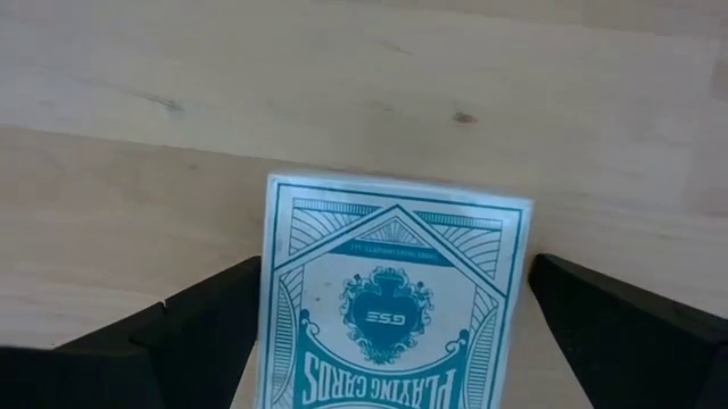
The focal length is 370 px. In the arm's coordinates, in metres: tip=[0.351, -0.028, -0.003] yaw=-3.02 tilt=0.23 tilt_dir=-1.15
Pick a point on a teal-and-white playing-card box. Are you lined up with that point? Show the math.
Teal-and-white playing-card box: pixel (397, 307)
Spot straight below the gripper: (400, 269)
Offset right in the picture: about 0.000 m
Offset up in the picture: about -0.004 m
Picture right, in the arm's axes = (cos(yaw), sin(yaw)) = (cos(-3.02), sin(-3.02)) = (-0.993, -0.121)
Picture up, in the arm's axes = (-sin(yaw), cos(yaw)) = (0.121, -0.993)
Move = offset right * picture right + offset up * picture up = 0.000 * (-0.993, -0.121) + (-0.004) * (0.121, -0.993) = (0.000, 0.004) m
New position = tip + move = (0.351, -0.028) + (0.000, 0.004) = (0.351, -0.024) m
Length of the move = sqrt(0.000^2 + 0.004^2) = 0.004 m
Lined up (within 0.02 m)? 0.004 < 0.02, so yes
